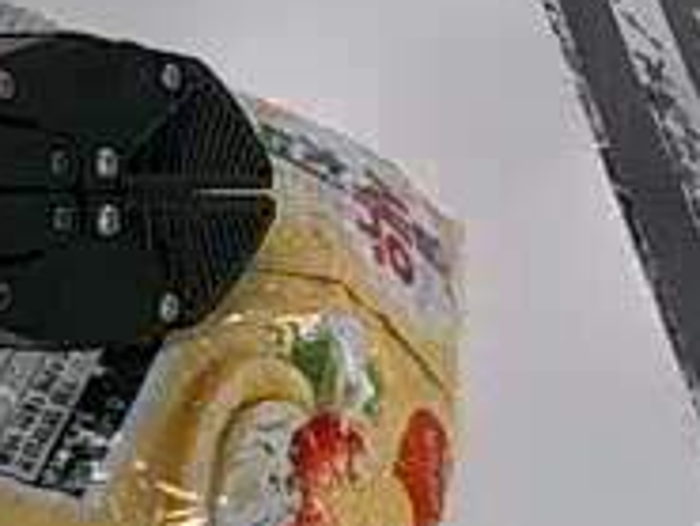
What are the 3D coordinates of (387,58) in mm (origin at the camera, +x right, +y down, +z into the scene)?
(20, -106, 427)

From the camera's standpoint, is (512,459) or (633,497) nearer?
(512,459)

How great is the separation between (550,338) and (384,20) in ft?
0.622

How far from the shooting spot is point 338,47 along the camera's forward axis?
40.7 cm

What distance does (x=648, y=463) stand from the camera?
0.412 metres

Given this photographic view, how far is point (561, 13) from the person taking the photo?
2292 millimetres

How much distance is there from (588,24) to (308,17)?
218.9 centimetres

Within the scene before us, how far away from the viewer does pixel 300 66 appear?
1.263 ft

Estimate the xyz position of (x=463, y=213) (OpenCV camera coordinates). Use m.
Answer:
(0.057, -0.025, 0.410)

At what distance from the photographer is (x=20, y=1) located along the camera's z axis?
0.314 meters

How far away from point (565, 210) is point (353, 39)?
0.512 feet

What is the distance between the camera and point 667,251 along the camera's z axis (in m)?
2.076

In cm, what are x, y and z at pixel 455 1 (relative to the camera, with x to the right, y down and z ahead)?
(6.4, -15.9, 48.9)

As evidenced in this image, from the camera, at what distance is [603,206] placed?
0.491m

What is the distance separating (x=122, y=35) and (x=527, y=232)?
219 mm

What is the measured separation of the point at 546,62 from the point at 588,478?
0.278m

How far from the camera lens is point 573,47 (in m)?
2.243

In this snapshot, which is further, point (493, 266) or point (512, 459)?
point (493, 266)

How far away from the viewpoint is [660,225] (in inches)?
83.43

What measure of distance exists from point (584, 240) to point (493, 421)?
14.9 centimetres
